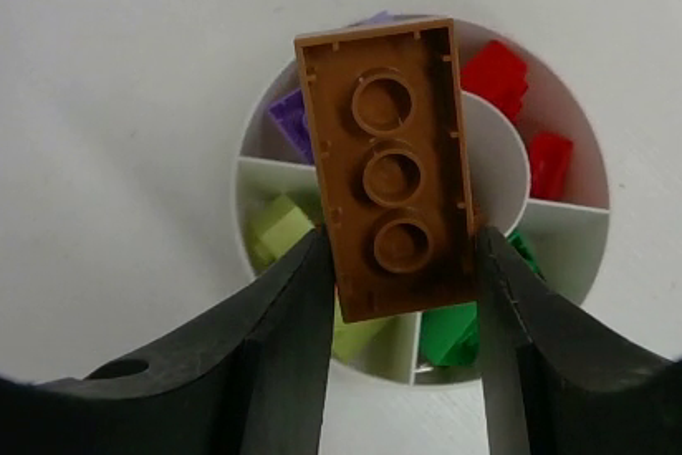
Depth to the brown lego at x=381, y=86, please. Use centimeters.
Roughly 13.5 centimetres.
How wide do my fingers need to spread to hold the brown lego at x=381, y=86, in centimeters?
Roughly 3.1 centimetres.
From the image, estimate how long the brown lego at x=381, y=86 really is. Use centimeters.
My estimate is 6.3 centimetres.
